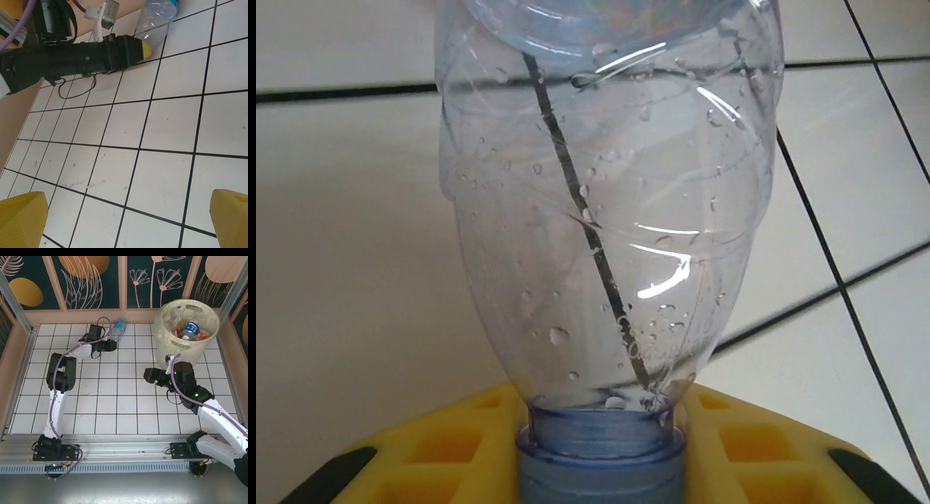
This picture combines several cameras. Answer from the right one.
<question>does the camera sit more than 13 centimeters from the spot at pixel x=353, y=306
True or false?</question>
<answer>False</answer>
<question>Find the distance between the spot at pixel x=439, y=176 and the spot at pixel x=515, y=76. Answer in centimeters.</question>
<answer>4.5 centimeters</answer>
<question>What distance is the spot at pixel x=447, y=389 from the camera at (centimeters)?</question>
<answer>10.0 centimeters</answer>
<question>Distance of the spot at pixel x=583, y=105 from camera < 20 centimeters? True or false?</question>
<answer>True</answer>
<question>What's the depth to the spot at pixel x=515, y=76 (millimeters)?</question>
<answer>133 millimeters</answer>
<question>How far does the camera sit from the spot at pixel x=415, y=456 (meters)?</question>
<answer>0.064 meters</answer>
